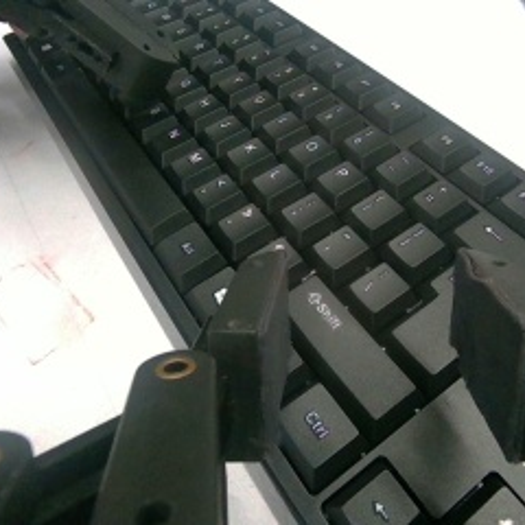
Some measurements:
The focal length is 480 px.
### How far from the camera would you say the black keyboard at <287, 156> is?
178 millimetres.

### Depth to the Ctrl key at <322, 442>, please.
116 millimetres.

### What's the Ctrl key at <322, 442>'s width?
17 millimetres.

